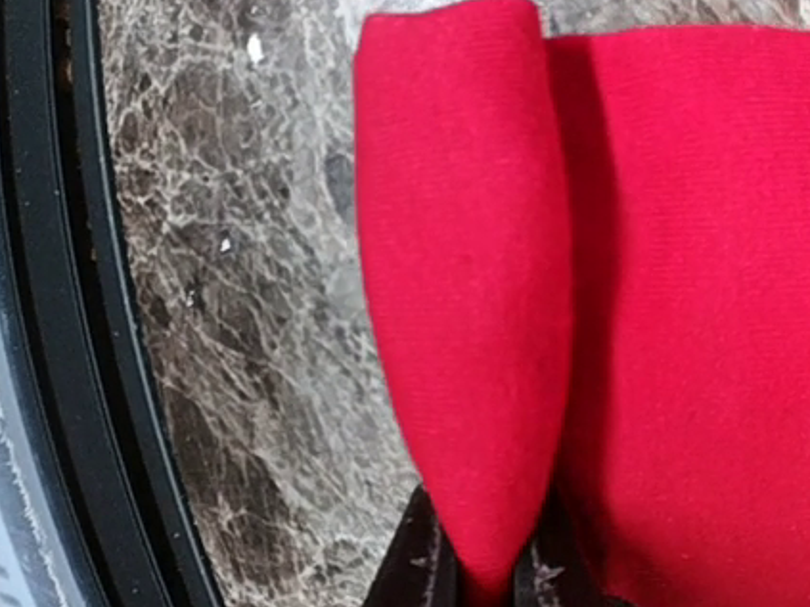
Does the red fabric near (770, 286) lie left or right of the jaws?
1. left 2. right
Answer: 2.
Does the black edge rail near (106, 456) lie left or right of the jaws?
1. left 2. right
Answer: 1.
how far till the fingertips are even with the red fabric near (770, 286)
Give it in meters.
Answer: 0.009 meters
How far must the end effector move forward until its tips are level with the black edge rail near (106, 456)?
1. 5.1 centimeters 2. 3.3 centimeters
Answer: 2.
